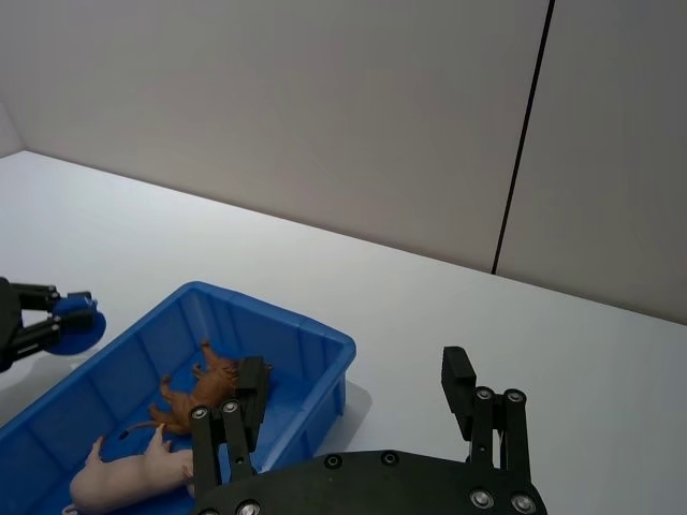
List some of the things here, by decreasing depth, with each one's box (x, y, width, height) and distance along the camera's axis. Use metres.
brown lion figurine: [119, 339, 120, 100], 0.346 m
blue plastic bin: [0, 282, 355, 233], 0.293 m
pink pig figurine: [62, 424, 131, 91], 0.281 m

